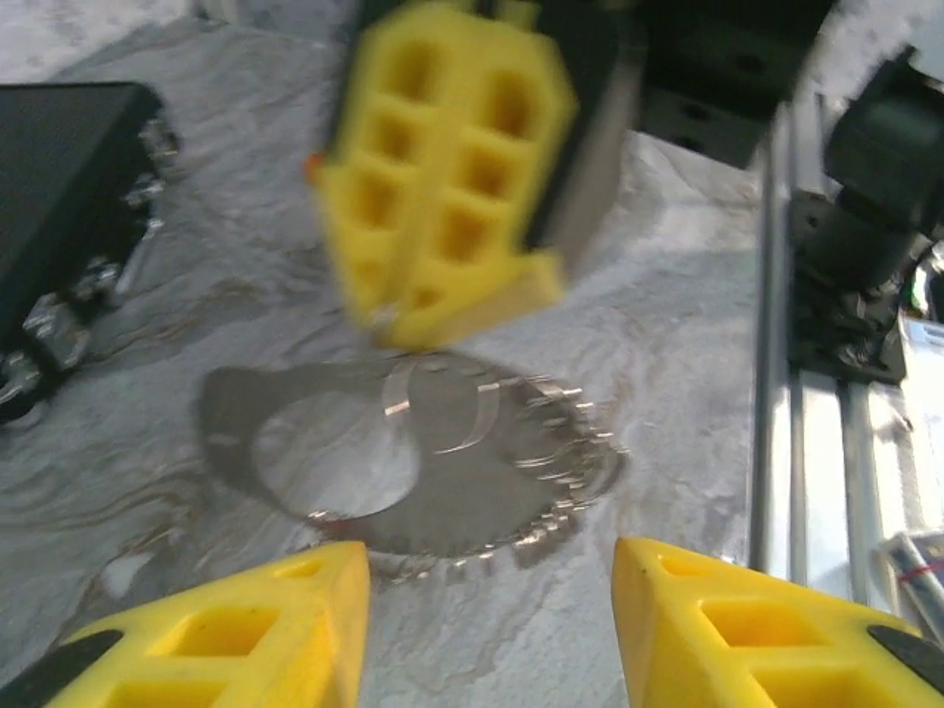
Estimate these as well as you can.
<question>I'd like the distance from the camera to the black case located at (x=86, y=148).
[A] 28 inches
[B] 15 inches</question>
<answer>B</answer>
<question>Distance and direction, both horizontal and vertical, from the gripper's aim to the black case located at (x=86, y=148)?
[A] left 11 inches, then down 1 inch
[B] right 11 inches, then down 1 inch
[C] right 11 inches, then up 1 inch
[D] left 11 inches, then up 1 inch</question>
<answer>D</answer>
